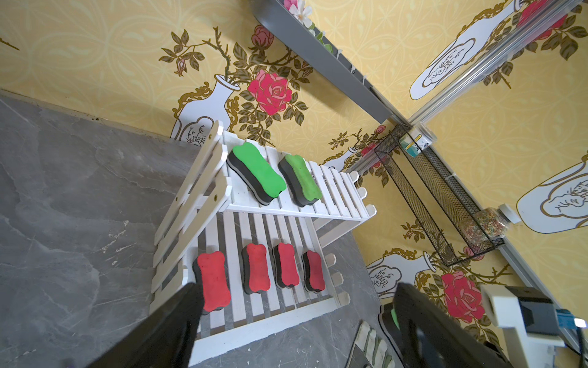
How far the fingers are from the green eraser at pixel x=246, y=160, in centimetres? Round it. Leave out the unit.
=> 16
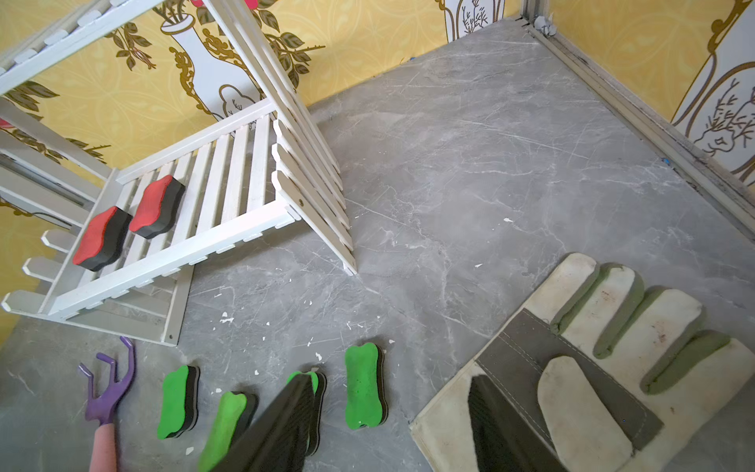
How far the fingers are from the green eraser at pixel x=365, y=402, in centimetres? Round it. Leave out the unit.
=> 19
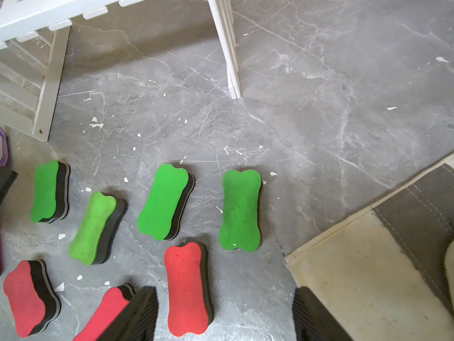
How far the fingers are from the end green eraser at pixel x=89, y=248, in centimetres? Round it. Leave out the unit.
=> 20
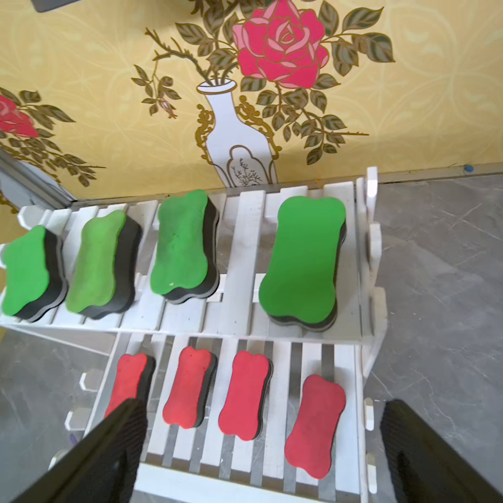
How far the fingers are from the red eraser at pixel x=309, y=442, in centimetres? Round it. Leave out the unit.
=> 18
